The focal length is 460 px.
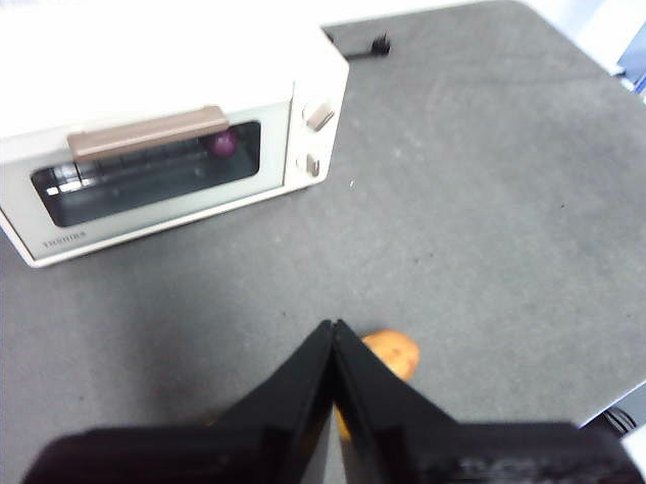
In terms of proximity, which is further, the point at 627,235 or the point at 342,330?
the point at 627,235

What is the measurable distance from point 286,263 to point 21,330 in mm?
294

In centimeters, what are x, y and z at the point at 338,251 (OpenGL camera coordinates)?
(2.0, -1.2, -60.5)

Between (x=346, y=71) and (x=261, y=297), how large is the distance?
0.899ft

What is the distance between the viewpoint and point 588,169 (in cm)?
75.9

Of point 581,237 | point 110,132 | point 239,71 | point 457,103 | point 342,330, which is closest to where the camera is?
point 342,330

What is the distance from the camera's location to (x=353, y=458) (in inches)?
3.73

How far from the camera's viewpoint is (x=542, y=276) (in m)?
0.621

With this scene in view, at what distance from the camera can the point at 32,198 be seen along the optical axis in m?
0.438

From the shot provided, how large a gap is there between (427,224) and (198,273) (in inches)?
12.38

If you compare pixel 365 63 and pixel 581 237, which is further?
pixel 365 63

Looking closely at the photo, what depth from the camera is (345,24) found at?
0.917 meters

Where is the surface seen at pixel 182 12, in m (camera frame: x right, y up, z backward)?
(-0.150, 0.245, -0.501)

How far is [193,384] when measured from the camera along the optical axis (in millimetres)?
489

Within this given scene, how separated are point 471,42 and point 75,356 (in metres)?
0.888

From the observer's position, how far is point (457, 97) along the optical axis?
2.714 feet

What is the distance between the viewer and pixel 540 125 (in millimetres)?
808

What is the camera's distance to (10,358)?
19.01 inches

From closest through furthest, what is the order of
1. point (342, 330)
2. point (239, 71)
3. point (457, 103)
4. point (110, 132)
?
point (342, 330) → point (110, 132) → point (239, 71) → point (457, 103)

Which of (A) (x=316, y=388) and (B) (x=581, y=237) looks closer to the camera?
(A) (x=316, y=388)

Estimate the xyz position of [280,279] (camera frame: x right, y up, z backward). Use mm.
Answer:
(-53, -47, -573)

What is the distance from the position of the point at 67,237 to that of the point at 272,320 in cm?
23.9

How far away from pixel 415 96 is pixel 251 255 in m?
0.436
